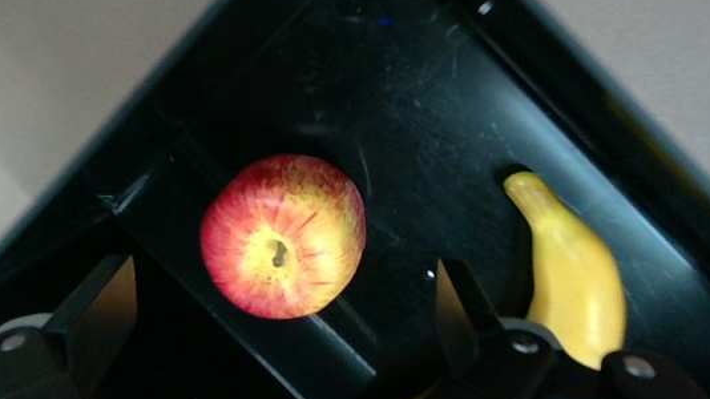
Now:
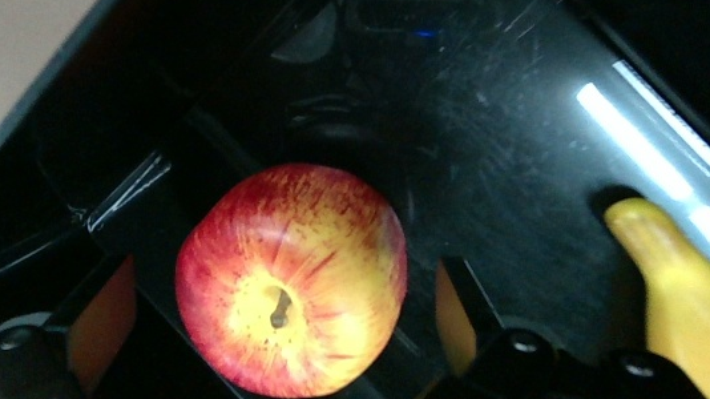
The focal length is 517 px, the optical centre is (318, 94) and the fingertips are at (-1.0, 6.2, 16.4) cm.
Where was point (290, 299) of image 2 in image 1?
[285, 247]
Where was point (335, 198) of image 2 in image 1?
[315, 177]
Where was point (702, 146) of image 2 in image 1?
[568, 135]
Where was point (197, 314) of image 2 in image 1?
[219, 261]
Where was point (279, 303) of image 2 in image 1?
[278, 250]
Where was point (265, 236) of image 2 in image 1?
[268, 203]
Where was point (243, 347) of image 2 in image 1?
[253, 283]
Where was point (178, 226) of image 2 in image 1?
[190, 207]
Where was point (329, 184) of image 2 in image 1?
[309, 167]
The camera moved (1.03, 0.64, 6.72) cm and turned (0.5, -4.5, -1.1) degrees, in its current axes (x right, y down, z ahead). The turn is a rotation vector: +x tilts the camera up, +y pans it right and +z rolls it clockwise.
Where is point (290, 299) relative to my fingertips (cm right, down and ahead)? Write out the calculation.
Match in image 1: (285, 247)
Lens distortion: small
Corrected for the turn = (285, 247) rotated by (-0.5, 4.5, 1.1) degrees = (323, 251)
Shift in y = 251 - 299 = -48 px
Pixels from centre = 251 - 94 = 157 px
Depth = (focal length * move down - pixels from centre * move ahead) / shift = (517 * 0.64 - 157 * 6.72) / (-48) = (330.88 - 1055.04) / (-48) = -724.16 / (-48) = 15.1 cm
Right of the camera = (x - centre x) * depth / focal length = (290 - 318) * 15.1 / 517 = -0.8 cm
Down from the camera = (y - centre y) * depth / focal length = (299 - 94) * 15.1 / 517 = 6.0 cm
From the fingertips = (right, down, depth) - fingertips = (-0.8, 6.0, 15.1) - (-1.0, 6.2, 16.4) = (0.2, -0.2, -1.3) cm
Between the fingers? yes
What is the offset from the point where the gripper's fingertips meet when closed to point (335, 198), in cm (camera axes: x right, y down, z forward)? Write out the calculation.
Match in image 1: (315, 177)
Lens distortion: small
Corrected for the turn = (315, 177) rotated by (-0.5, 4.5, 1.1) degrees = (354, 182)
Shift in x = 354 - 335 = 19 px
Pixels from centre = 354 - 318 = 36 px
Depth = (focal length * move right - pixels from centre * move ahead) / shift = (517 * 1.03 - 36 * 6.72) / 19 = (532.51 - 241.92) / 19 = 290.59 / 19 = 15.3 cm
Right of the camera = (x - centre x) * depth / focal length = (335 - 318) * 15.3 / 517 = 0.5 cm
Down from the camera = (y - centre y) * depth / focal length = (198 - 94) * 15.3 / 517 = 3.1 cm
From the fingertips = (right, down, depth) - fingertips = (0.5, 3.1, 15.3) - (-1.0, 6.2, 16.4) = (1.5, -3.1, -1.1) cm
Between the fingers? no
